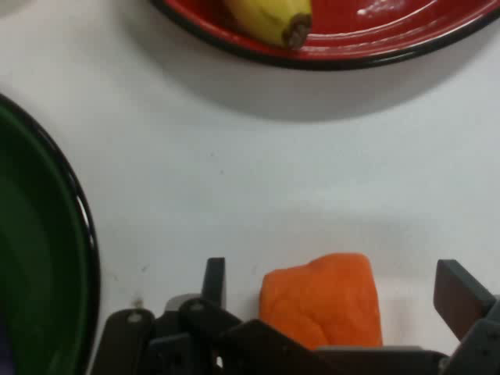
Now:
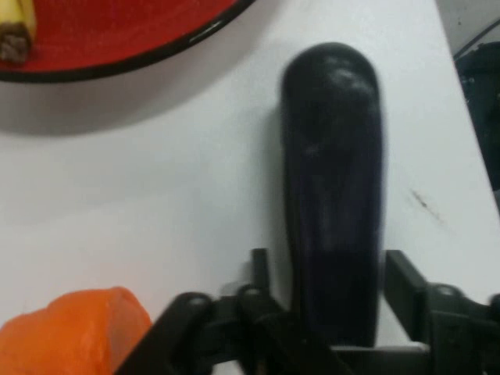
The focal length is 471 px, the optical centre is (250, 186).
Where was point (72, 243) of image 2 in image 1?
[300, 209]
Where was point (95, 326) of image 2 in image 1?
[363, 271]
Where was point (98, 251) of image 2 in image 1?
[323, 219]
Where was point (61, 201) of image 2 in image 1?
[293, 172]
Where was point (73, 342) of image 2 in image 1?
[348, 281]
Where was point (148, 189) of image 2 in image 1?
[372, 169]
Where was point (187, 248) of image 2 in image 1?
[405, 225]
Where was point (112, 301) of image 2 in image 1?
[364, 256]
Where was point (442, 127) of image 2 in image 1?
out of view
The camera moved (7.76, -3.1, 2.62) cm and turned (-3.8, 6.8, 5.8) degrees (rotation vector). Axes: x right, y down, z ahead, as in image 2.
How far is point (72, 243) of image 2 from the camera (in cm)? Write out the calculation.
In image 1: (300, 209)
Lens distortion: small
With the camera's turn undone = (300, 209) rotated by (3.8, -6.8, -5.8) degrees = (244, 175)
Shift in x = 244 - 72 = 172 px
Pixels from centre = 244 - 250 = -6 px
Depth = (focal length * move right - pixels from centre * move ahead) / shift = (471 * 7.76 - (-6) * 2.62) / 172 = (3654.96 - (-15.72)) / 172 = 3670.68 / 172 = 21.3 cm
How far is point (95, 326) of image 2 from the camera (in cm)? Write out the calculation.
In image 1: (363, 271)
Lens distortion: small
With the camera's turn undone = (363, 271) rotated by (3.8, -6.8, -5.8) degrees = (311, 229)
Shift in x = 311 - 95 = 216 px
Pixels from centre = 311 - 250 = 61 px
Depth = (focal length * move right - pixels from centre * move ahead) / shift = (471 * 7.76 - 61 * 2.62) / 216 = (3654.96 - 159.82) / 216 = 3495.14 / 216 = 16.2 cm
